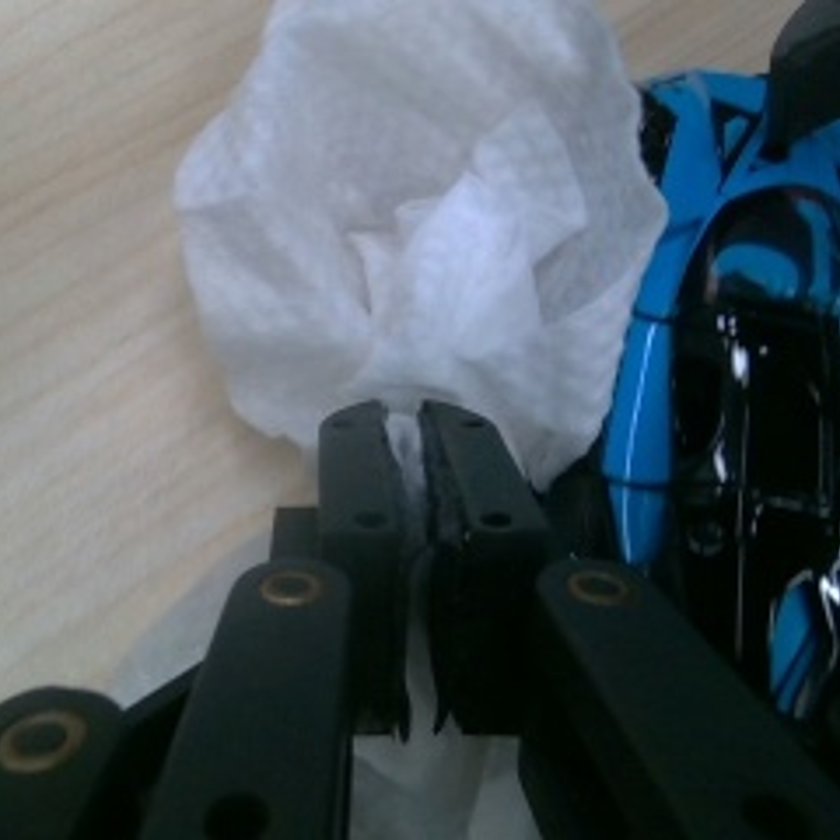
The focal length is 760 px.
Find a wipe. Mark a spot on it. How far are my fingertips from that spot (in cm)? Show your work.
Where the fingertips would meet: pixel (394, 471), depth ≈ 11.4 cm
Wipe: pixel (418, 201), depth ≈ 9.9 cm
Ahead = object depth - fingertip depth = 9.9 - 11.4 = -1.5 cm
Right of the fingertips ≈ 0.2 cm
Down from the fingertips ≈ -3.6 cm
Total distance = √(ahead² + right² + down²) = √((-1.5)² + 0.2² + (-3.6)²) = 3.9 cm
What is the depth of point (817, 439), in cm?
9.4
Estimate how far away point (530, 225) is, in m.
0.094
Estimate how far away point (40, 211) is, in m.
0.123
